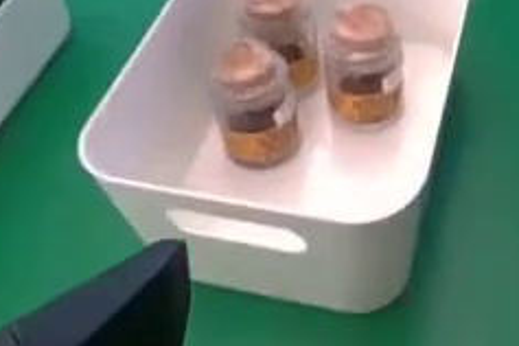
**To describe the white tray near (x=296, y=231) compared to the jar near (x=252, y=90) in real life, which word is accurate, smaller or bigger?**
Bigger

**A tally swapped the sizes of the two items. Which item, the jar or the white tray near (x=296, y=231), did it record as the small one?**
The white tray

